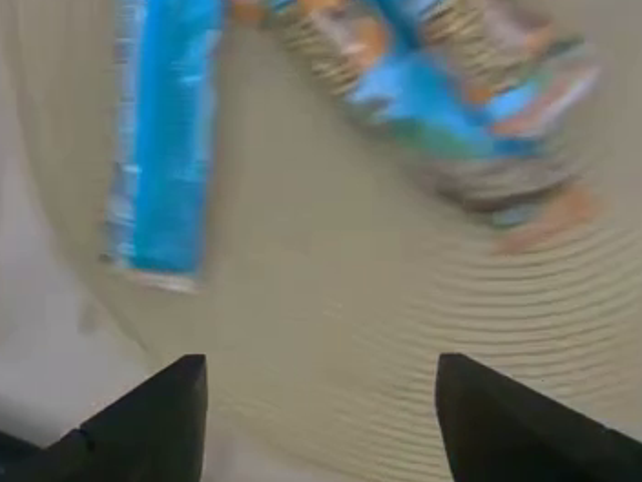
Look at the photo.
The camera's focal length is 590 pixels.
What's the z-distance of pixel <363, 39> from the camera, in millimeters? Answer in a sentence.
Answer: The estimated depth of pixel <363, 39> from the camera is 189 millimeters.
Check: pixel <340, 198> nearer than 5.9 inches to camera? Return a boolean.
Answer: false
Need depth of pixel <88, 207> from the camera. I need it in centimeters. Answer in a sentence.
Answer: Pixel <88, 207> lies at roughly 22.3 centimeters from the camera.
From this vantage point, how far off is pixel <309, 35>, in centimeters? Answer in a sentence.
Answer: From where the picture was taken, pixel <309, 35> is about 19.2 centimeters away.
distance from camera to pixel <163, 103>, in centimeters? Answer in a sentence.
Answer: From the viewpoint of this photo, pixel <163, 103> is 19.6 centimeters away.
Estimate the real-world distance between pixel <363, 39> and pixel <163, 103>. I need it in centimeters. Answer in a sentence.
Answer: Measured in 3D, the distance from pixel <363, 39> to pixel <163, 103> is 6.8 centimeters.
